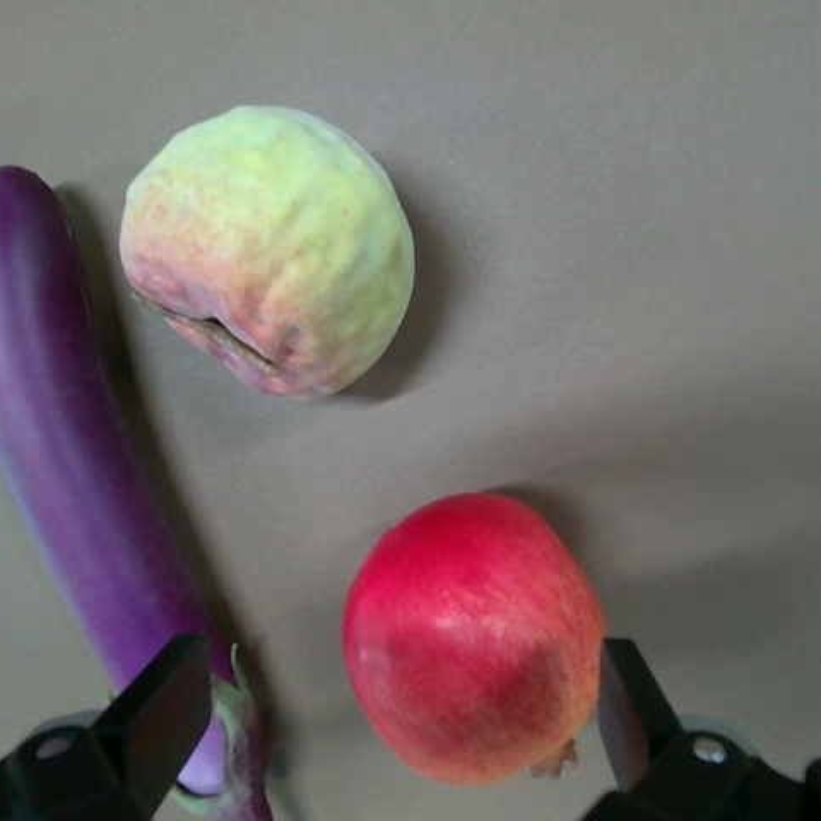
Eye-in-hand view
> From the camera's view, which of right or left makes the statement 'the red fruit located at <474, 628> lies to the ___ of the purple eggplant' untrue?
Left.
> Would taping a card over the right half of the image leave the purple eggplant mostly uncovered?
Yes.
